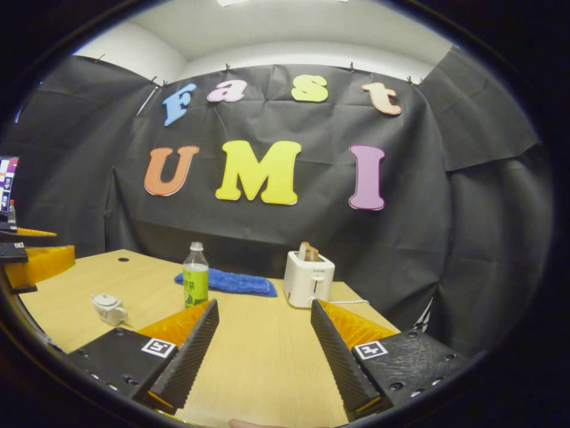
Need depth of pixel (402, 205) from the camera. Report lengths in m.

0.672 metres

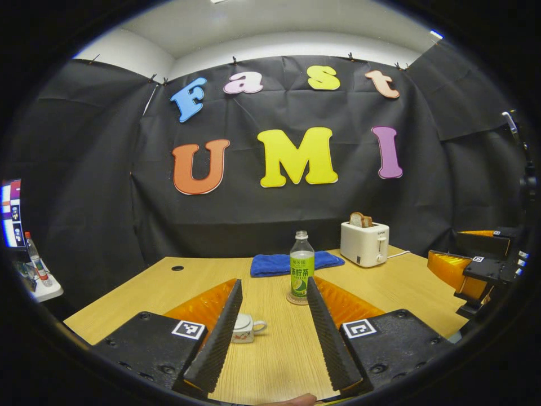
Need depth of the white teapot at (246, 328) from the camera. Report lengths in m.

0.238 metres

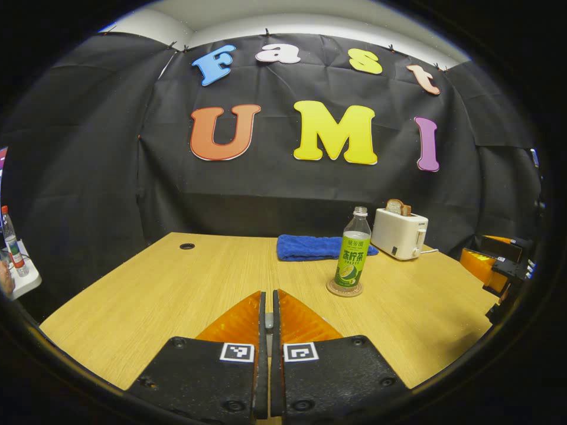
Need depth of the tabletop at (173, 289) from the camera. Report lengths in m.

0.330 metres

